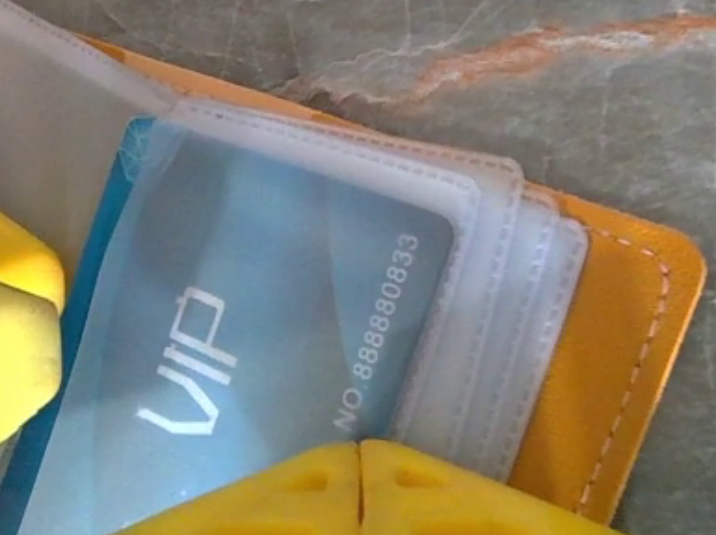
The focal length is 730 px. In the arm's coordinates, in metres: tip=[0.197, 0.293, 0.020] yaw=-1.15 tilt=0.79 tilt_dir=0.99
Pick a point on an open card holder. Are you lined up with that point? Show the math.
Open card holder: pixel (627, 324)
Going straight down, the gripper lands at: (393, 468)
Error right in the picture ≈ 0.033 m
Error up in the picture ≈ 0.019 m
Picture right, in the arm's axes = (cos(yaw), sin(yaw)) = (cos(-1.15), sin(-1.15)) = (0.408, -0.913)
Picture up, in the arm's axes = (-sin(yaw), cos(yaw)) = (0.913, 0.408)
Move = error right * picture right + error up * picture up = 0.033 * (0.408, -0.913) + 0.019 * (0.913, 0.408) = (0.031, -0.022) m
New position = tip + move = (0.197, 0.293) + (0.031, -0.022) = (0.228, 0.271) m
Length of the move = sqrt(0.031^2 + (-0.022)^2) = 0.038 m
Lined up (within 0.02 m)? 0.038 >= 0.02, so no
